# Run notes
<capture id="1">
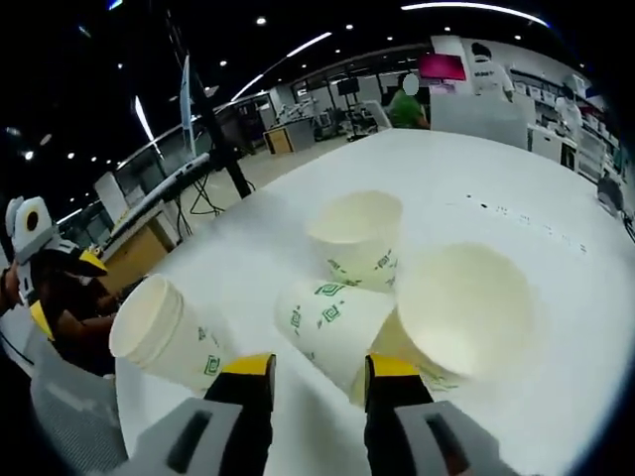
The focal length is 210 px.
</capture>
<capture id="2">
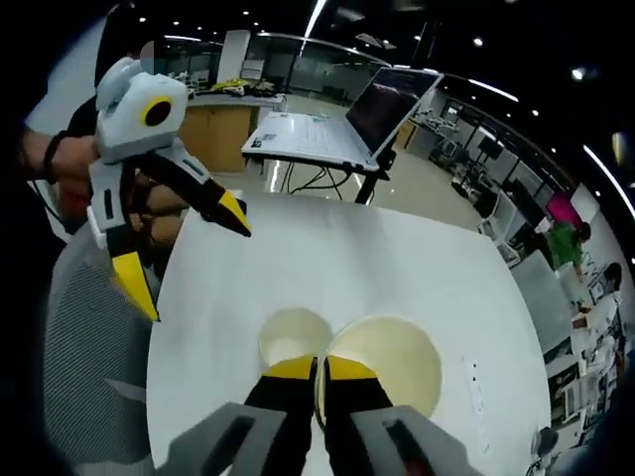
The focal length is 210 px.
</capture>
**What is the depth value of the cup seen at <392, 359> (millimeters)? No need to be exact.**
133 millimeters

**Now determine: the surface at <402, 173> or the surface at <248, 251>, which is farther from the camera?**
the surface at <402, 173>

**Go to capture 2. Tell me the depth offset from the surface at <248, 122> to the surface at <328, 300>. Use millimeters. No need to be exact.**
-991 millimeters

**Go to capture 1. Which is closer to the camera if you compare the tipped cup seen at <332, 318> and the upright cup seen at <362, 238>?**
the tipped cup

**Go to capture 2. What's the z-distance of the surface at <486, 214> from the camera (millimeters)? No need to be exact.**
2881 millimeters

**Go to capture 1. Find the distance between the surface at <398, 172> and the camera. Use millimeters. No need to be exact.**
404 millimeters

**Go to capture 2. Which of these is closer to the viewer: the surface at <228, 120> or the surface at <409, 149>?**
the surface at <228, 120>

